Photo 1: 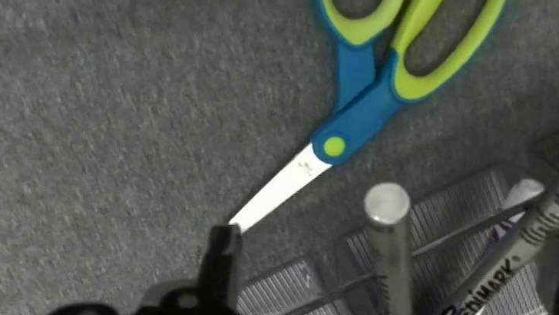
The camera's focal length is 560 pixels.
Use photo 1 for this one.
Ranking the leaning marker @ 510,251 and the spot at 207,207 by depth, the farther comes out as the spot at 207,207.
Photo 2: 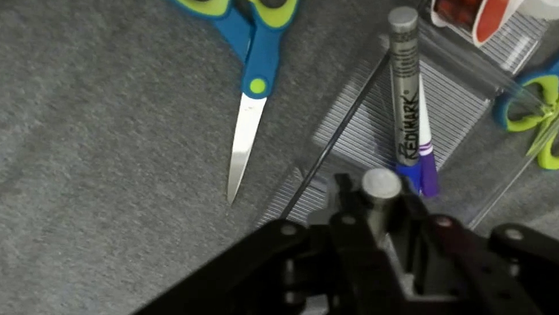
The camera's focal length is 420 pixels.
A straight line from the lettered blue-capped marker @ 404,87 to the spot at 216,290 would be 17.2 cm long.
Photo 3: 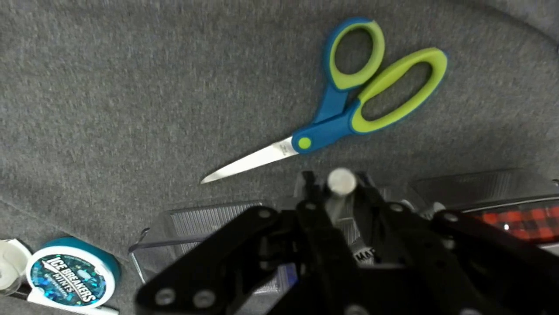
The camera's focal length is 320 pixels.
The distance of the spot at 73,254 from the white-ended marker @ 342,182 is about 25.4 cm.
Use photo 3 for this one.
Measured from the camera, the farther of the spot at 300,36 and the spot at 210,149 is the spot at 210,149.
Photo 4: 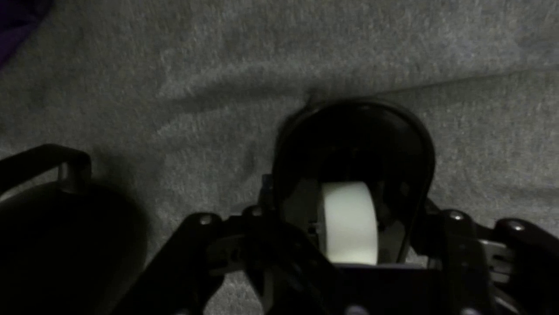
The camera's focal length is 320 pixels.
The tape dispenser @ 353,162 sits 13.3 cm from the camera.
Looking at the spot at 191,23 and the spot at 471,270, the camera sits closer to the spot at 471,270.
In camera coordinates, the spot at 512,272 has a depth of 11.3 cm.
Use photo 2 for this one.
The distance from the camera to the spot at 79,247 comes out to 31.9 cm.
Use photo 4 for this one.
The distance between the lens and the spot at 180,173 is 19.4 cm.
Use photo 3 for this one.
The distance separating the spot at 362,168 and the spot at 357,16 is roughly 12.0 cm.
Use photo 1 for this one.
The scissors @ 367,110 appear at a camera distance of 26.4 cm.
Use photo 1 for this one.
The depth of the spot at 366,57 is 25.4 cm.
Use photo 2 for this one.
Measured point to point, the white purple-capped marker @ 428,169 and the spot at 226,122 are 15.1 cm apart.
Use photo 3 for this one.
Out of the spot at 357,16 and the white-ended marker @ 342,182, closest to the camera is the white-ended marker @ 342,182.
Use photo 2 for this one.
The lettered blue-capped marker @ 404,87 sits 22.9 cm from the camera.
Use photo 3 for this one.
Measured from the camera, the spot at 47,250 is 27.9 cm away.
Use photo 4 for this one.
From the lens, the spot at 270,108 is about 18.2 cm away.
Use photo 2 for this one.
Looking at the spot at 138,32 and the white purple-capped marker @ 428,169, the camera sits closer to the spot at 138,32.
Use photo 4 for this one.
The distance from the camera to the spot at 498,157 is 18.7 cm.
